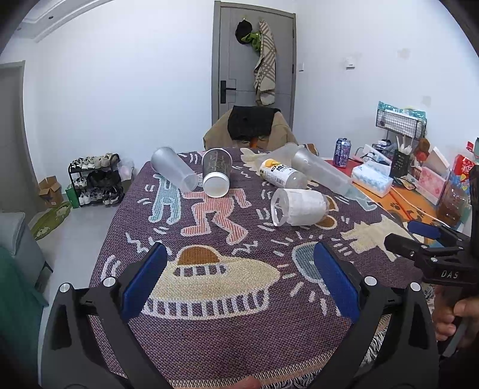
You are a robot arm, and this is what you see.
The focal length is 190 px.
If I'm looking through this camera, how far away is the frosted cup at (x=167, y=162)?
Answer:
Roughly 18.5 in
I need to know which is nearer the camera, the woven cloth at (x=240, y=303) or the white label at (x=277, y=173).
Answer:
The woven cloth
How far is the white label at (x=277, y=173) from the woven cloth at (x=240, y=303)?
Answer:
Roughly 12.9 in
